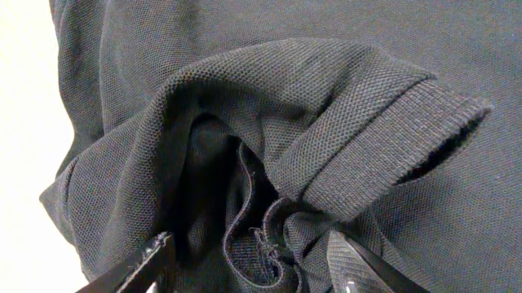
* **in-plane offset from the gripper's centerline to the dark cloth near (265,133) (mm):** right: 2, up: 39
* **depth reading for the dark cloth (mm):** 84
